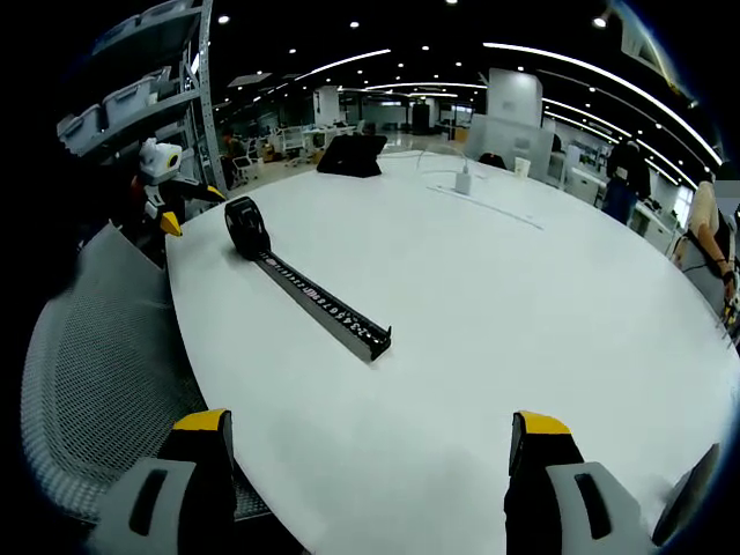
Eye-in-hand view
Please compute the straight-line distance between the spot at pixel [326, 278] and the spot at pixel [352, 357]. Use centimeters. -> About 11.1 cm apart.
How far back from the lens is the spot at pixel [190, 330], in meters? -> Roughly 0.222 m from the viewpoint.
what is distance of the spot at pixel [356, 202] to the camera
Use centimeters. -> Approximately 43.8 cm.
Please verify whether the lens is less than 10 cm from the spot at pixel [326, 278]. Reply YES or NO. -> NO
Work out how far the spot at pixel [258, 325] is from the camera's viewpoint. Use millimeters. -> Approximately 226 mm.
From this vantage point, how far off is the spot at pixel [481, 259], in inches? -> 11.4 in or so.
